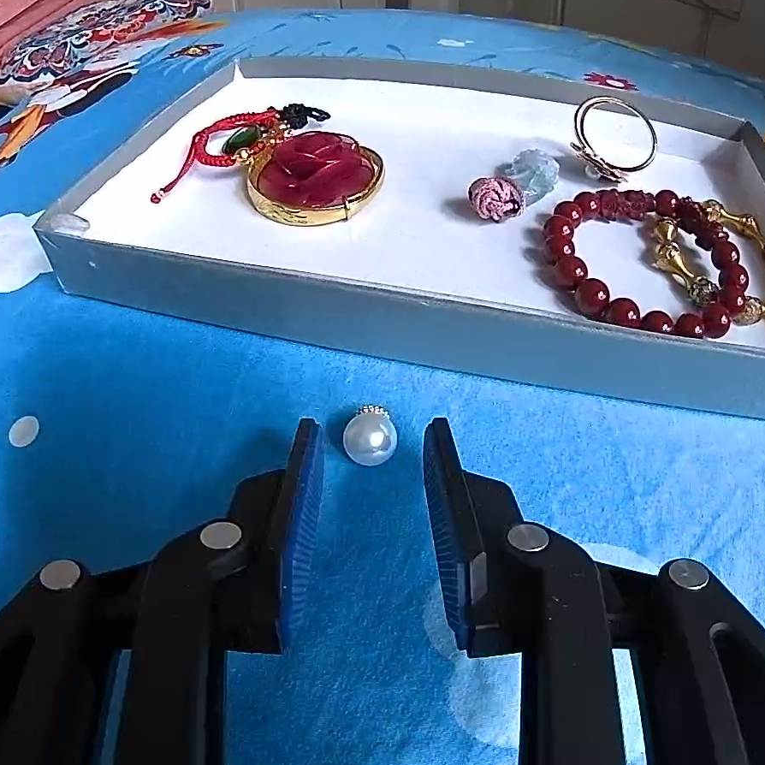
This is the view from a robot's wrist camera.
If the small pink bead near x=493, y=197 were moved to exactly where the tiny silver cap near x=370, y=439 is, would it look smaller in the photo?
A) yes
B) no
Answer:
B
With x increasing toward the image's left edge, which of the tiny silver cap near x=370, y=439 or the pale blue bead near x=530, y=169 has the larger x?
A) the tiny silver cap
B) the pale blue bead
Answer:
A
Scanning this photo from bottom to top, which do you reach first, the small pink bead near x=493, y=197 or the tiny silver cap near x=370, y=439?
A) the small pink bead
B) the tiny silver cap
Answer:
B
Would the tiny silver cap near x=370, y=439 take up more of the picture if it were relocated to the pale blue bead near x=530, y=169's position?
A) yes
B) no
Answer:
B
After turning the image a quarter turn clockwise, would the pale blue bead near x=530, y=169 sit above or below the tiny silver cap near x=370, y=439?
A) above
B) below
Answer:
B
